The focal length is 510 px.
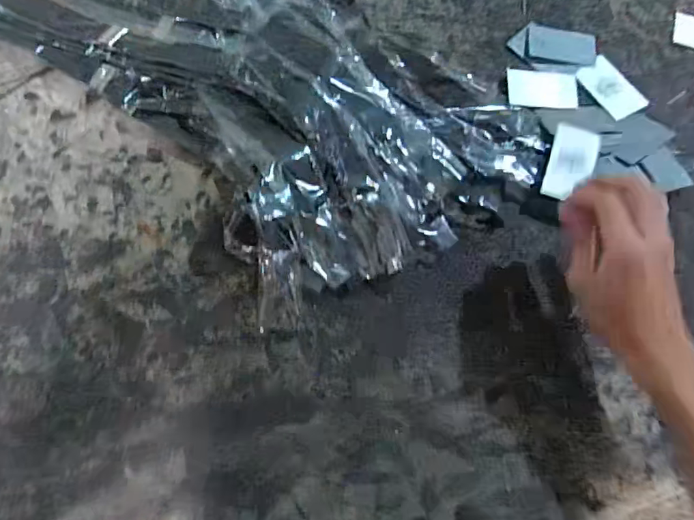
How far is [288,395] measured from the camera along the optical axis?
43.2 centimetres

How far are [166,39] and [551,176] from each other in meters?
0.39

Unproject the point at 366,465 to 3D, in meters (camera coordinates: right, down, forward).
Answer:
(0.016, 0.165, 0.421)

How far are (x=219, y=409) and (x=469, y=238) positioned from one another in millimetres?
264

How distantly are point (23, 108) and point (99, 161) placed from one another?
10.0 centimetres

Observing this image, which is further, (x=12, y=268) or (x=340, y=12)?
(x=340, y=12)

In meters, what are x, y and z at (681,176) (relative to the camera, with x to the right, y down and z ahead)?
(0.309, -0.078, 0.478)

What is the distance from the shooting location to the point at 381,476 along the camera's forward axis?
419mm

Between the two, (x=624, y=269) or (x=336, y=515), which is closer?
(x=624, y=269)

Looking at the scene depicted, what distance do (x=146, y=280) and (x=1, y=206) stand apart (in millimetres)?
158

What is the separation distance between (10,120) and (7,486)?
12.97 inches

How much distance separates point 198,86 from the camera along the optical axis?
46.6cm

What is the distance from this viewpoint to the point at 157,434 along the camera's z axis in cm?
42.0

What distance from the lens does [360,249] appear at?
1.476ft

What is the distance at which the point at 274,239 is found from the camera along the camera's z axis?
430 millimetres

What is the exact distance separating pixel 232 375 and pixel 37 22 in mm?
408

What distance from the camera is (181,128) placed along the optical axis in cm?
47.8

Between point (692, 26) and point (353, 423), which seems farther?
point (692, 26)

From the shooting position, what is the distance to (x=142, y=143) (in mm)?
484

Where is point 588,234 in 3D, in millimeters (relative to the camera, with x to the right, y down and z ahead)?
(180, -19, 385)

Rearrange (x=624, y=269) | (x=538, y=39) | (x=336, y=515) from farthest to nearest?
(x=538, y=39), (x=336, y=515), (x=624, y=269)

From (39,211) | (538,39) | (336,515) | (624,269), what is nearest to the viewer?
(624,269)

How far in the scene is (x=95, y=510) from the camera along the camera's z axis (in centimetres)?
40.1
